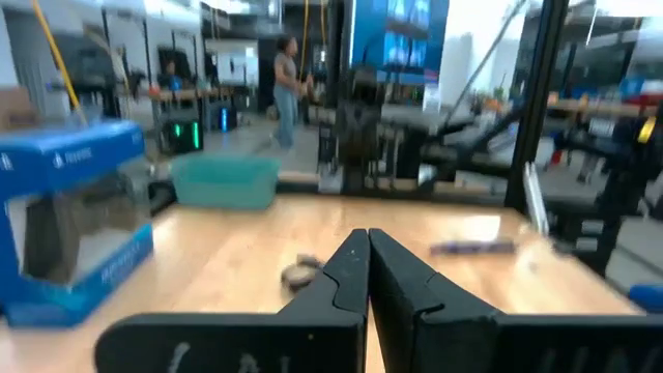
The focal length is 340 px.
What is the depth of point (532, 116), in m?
0.681
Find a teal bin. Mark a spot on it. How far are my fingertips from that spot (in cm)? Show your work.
Where the fingertips would meet: pixel (365, 248), depth ≈ 11.0 cm
Teal bin: pixel (242, 188), depth ≈ 63.2 cm
Ahead = object depth - fingertip depth = 63.2 - 11.0 = 52.2 cm
Right of the fingertips ≈ -18.2 cm
Down from the fingertips ≈ -2.2 cm
Straight-line distance = sqrt(ahead^2 + right^2 + down^2) = sqrt(52.2^2 + (-18.2)^2 + (-2.2)^2) = 55.3 cm
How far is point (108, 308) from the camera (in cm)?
36.2
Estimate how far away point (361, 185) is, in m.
0.765
